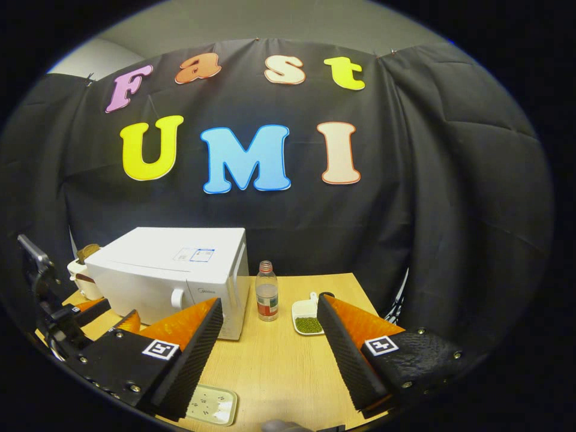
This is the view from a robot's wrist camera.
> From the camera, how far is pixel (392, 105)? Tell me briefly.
About 27.0 inches from the camera.
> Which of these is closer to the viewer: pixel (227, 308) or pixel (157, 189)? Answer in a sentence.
It's pixel (227, 308).
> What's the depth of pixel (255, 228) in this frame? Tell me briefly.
Around 29.7 inches.
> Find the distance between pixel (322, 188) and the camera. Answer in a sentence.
The depth is 29.6 inches.
